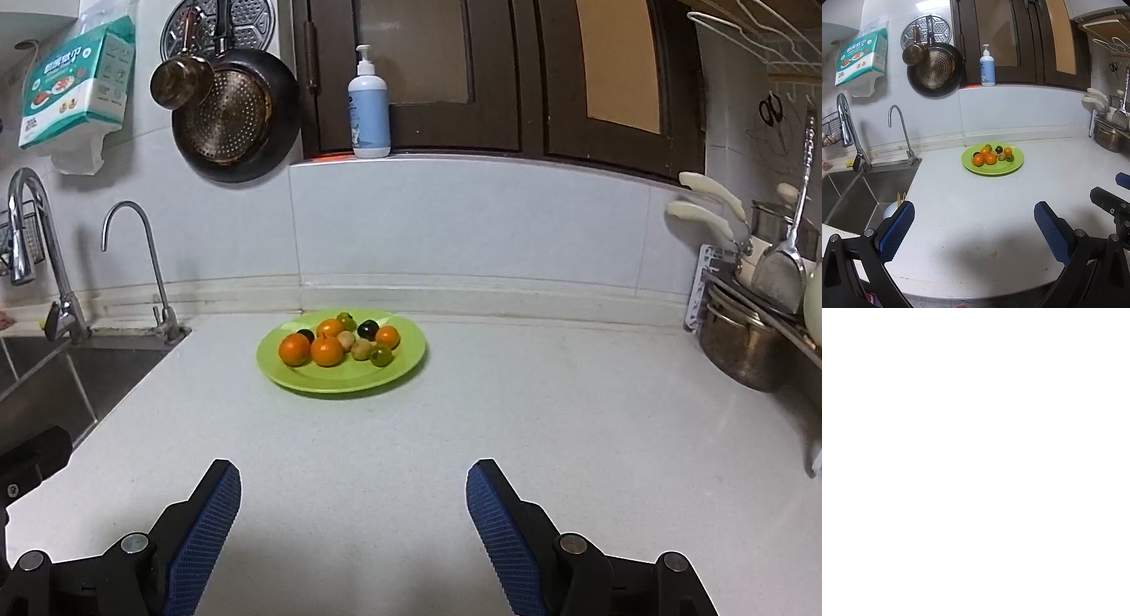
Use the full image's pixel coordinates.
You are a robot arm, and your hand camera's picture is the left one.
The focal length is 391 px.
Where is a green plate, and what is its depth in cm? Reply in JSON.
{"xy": [399, 370], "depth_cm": 45.2}
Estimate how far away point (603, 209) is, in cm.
48.9
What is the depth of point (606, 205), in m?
0.48
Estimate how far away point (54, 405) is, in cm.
60.5
